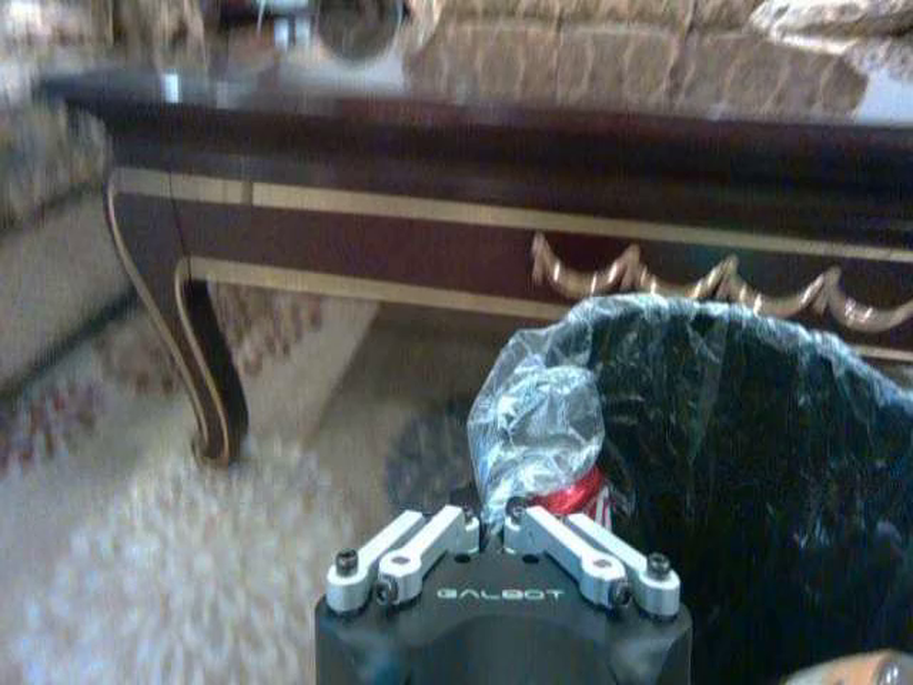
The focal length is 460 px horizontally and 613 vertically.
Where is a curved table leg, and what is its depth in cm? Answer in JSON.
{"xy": [140, 220], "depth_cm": 68.8}
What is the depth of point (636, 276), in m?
0.576
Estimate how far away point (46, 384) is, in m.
1.041
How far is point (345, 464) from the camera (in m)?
0.885
